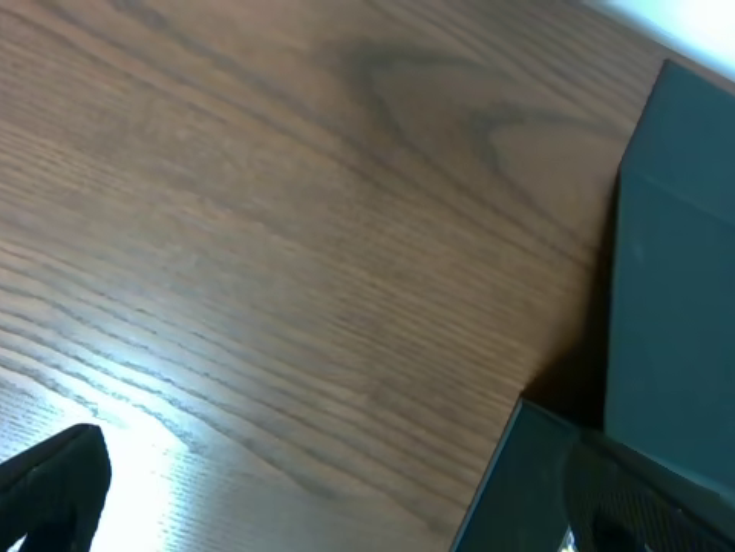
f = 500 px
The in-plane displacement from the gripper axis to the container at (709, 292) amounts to 237 millimeters right and 72 millimeters down.
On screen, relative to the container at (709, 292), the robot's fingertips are lower.
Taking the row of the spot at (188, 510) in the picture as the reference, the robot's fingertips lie above it.
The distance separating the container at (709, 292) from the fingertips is 320 millimeters.
